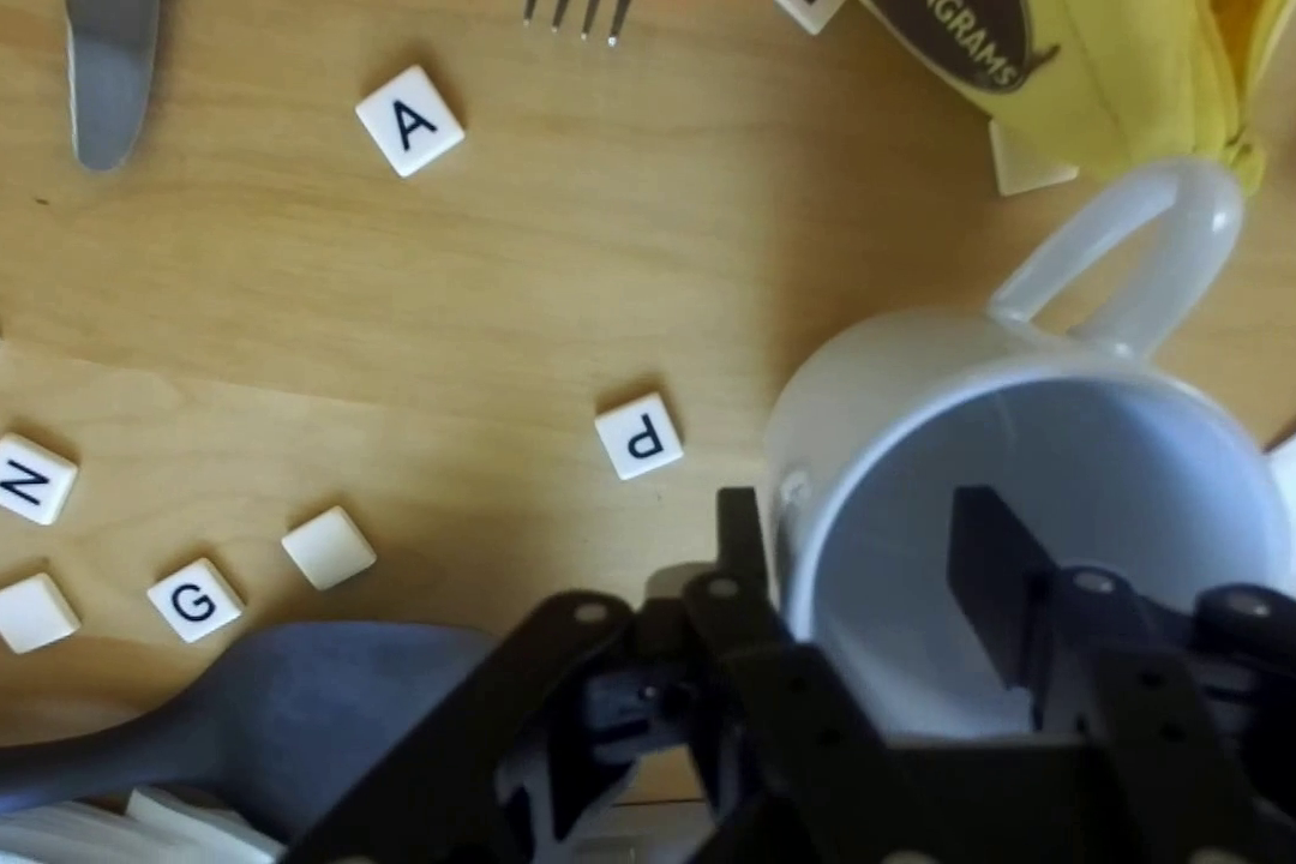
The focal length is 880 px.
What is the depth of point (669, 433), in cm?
23.2
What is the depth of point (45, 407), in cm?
23.0
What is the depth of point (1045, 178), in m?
0.215
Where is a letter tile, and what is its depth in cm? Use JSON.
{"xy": [640, 436], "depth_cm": 23.2}
